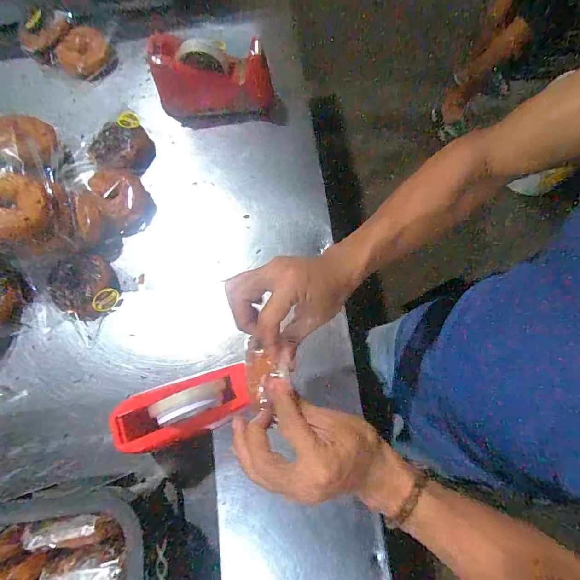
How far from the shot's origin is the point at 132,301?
540 millimetres

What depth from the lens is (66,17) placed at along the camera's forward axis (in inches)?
23.83

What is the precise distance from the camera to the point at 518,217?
0.998 ft

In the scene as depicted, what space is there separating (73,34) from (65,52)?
0.04 metres

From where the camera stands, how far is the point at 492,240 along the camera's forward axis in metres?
0.32

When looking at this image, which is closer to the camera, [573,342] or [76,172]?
[573,342]

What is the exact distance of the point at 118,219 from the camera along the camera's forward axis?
545 millimetres

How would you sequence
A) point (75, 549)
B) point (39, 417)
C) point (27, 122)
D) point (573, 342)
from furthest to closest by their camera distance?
point (27, 122), point (39, 417), point (75, 549), point (573, 342)

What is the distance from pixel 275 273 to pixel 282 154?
35.9 centimetres

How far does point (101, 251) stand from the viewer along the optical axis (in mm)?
530

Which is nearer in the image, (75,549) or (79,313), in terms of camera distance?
(75,549)

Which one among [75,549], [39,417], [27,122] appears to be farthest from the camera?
[27,122]

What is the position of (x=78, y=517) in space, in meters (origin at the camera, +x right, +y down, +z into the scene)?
(-0.229, 0.247, 0.367)

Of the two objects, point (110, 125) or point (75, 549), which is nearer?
point (75, 549)

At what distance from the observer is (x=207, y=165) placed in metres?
0.61

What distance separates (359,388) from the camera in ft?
1.07

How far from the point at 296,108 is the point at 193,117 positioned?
0.620 ft

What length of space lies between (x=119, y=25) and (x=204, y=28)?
15.8 cm

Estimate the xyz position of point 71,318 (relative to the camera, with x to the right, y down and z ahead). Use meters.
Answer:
(-0.332, 0.043, 0.514)

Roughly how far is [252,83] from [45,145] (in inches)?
13.66

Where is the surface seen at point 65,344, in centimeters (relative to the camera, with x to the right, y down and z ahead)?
(-33.9, 8.2, 51.0)

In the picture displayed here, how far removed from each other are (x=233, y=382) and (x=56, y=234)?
34.0 centimetres

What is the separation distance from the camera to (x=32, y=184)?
46.3 centimetres
